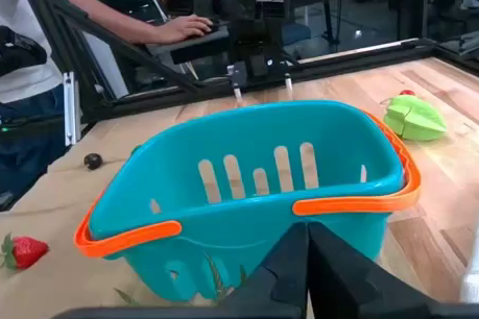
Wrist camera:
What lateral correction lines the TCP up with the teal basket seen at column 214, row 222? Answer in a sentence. For the fingers to line up with the teal basket seen at column 214, row 222, the hand should shift 4.8 centimeters left.
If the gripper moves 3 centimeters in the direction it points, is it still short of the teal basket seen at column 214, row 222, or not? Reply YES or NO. YES
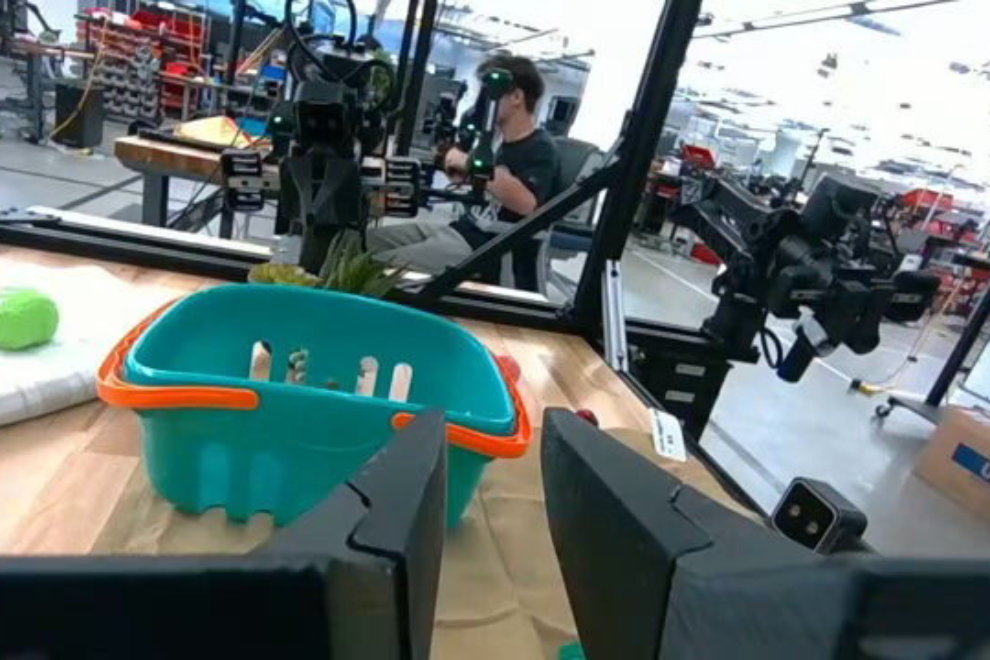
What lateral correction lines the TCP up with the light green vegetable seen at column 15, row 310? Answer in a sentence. For the fingers to line up with the light green vegetable seen at column 15, row 310, the hand should shift 31.8 centimeters left.
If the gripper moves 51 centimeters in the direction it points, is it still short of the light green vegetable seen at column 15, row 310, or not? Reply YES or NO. NO
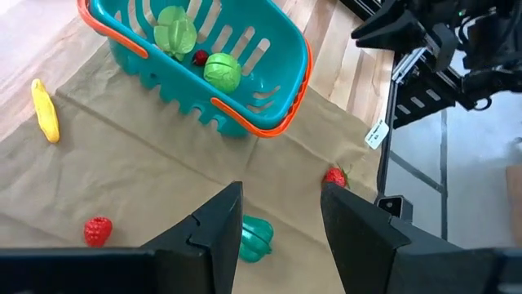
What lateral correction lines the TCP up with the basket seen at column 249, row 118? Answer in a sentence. For the fingers to line up with the basket seen at column 249, row 118, the hand should shift 2.4 centimeters left.
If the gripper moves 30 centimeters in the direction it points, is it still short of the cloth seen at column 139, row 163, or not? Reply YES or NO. NO
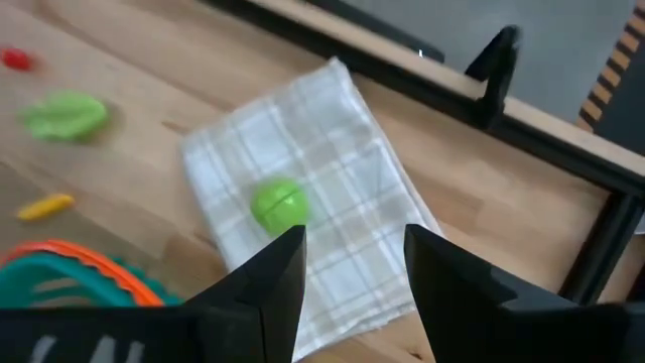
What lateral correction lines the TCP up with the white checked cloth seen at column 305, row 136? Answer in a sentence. For the fingers to line up with the white checked cloth seen at column 305, row 136, the hand should shift 3.4 centimeters left.
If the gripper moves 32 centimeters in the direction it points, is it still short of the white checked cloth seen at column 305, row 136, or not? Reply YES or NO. NO
